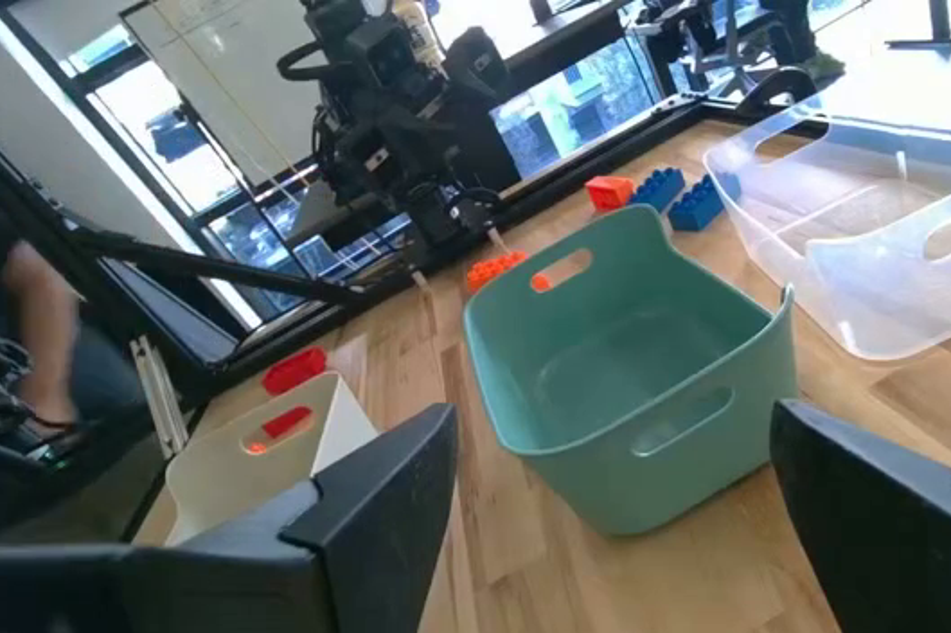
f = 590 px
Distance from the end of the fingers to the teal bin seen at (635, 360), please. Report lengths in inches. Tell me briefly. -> 11.3 inches in a straight line.
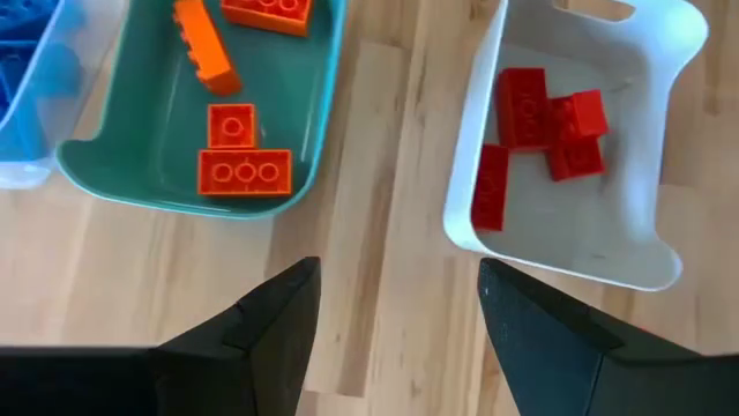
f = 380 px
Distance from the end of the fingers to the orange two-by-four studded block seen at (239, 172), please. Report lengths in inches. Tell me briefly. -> 7.3 inches in a straight line.
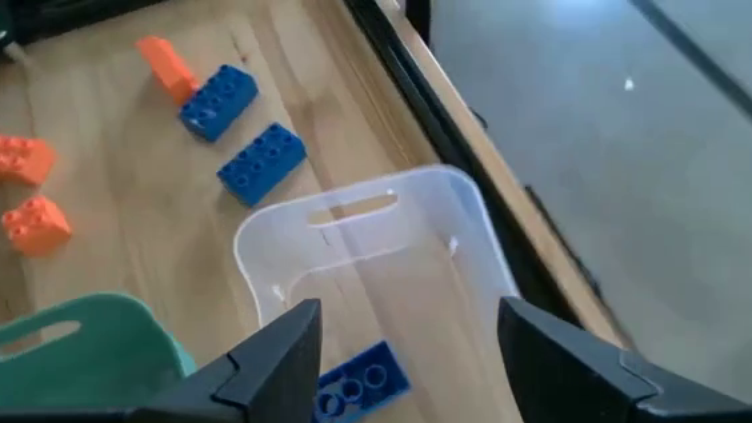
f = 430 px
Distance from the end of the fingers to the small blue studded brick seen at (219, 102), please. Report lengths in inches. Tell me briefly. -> 12.2 inches in a straight line.
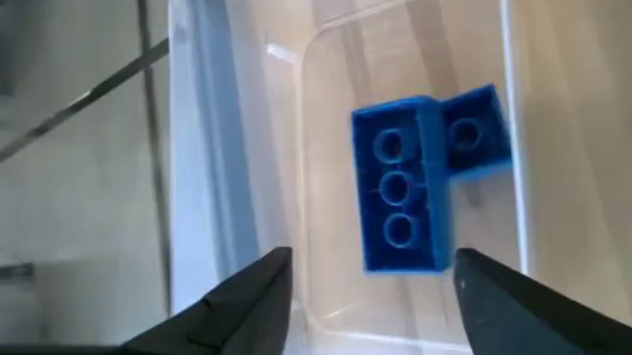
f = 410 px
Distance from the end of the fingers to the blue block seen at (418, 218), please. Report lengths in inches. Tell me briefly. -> 1.8 inches in a straight line.
